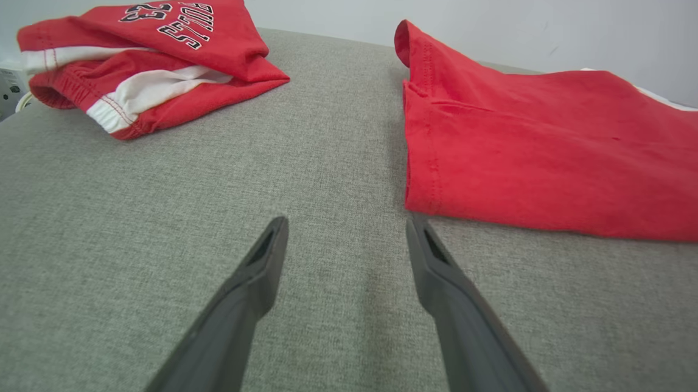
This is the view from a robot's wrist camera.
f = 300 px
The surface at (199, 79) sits 22.0cm from the camera.
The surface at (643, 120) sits 24.5cm from the camera.
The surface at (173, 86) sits 20.2cm from the camera.
